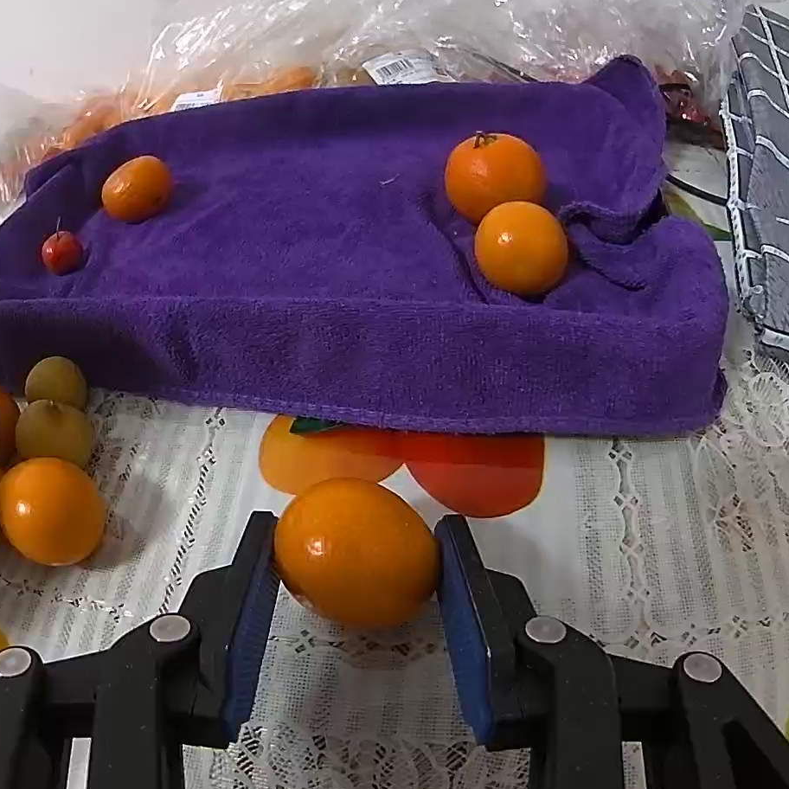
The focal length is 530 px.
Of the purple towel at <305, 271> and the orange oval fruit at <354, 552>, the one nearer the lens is the orange oval fruit.
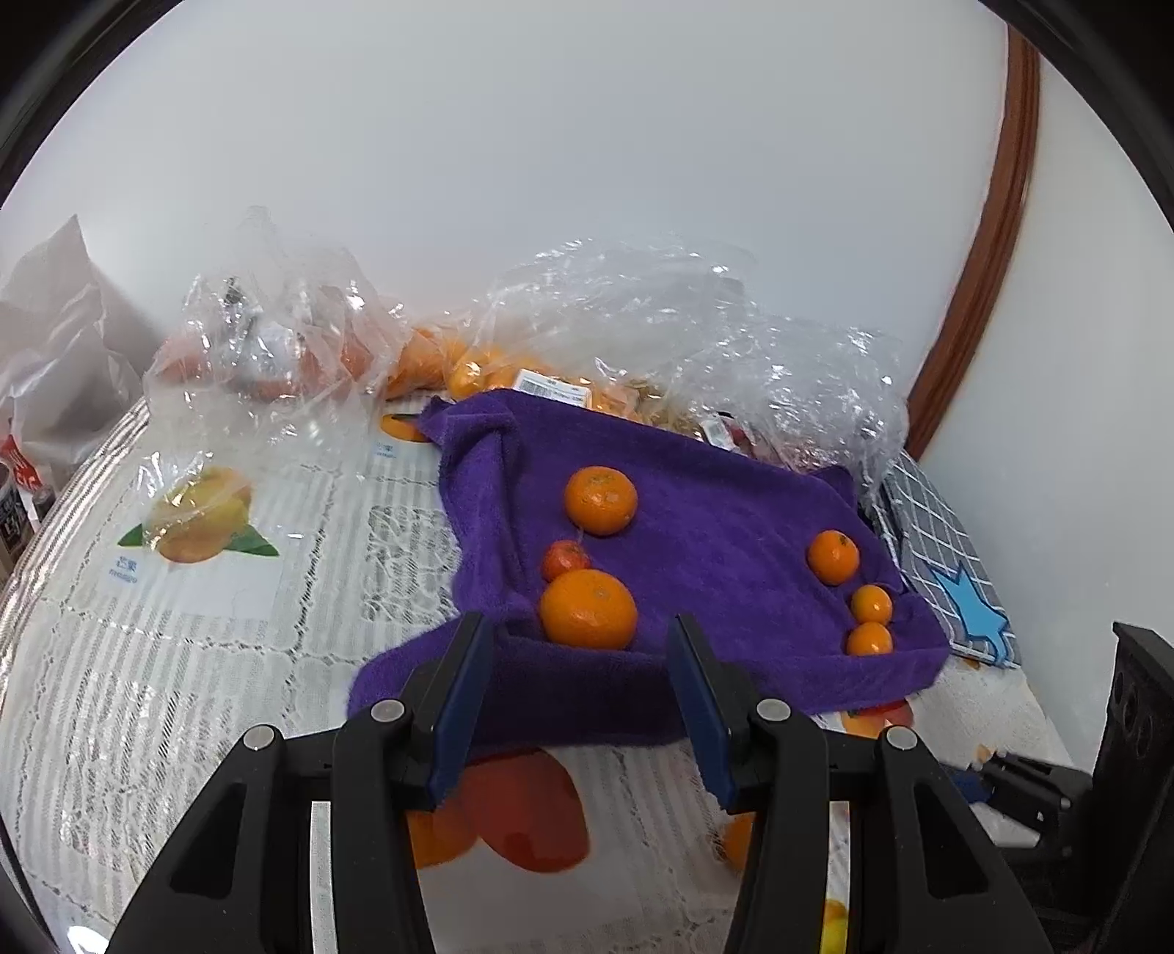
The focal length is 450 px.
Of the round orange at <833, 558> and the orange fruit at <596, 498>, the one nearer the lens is the orange fruit.
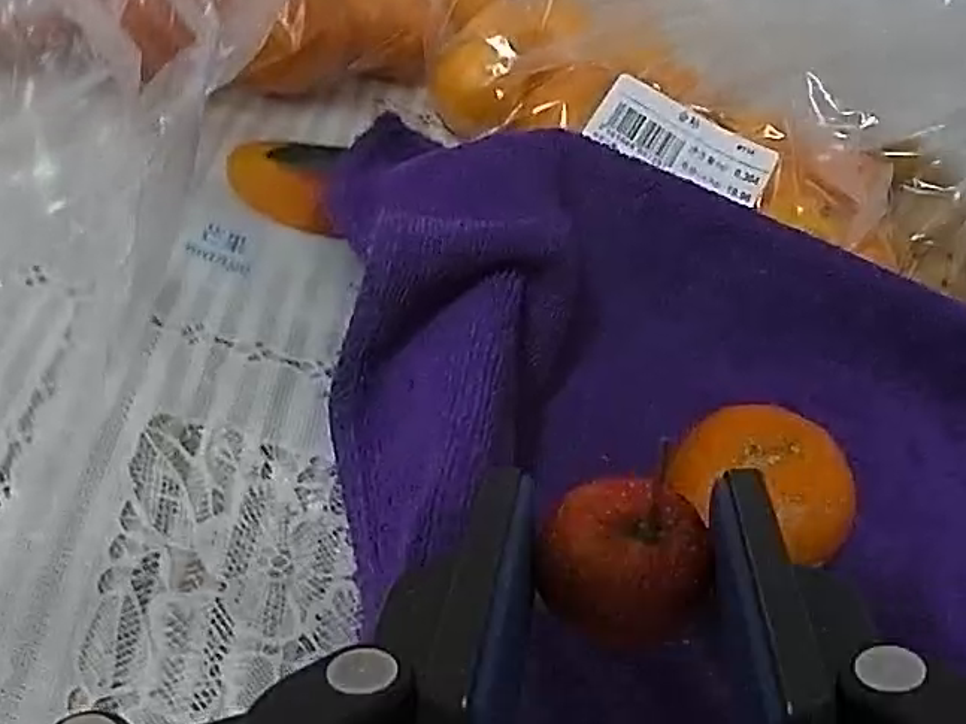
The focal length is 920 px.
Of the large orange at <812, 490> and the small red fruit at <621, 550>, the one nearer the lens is the small red fruit.
